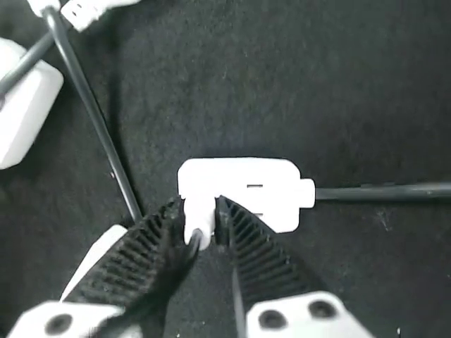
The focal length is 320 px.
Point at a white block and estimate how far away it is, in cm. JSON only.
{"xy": [247, 191], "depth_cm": 13.1}
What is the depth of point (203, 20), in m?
0.128
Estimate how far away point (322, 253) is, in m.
0.146
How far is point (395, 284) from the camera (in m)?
0.147
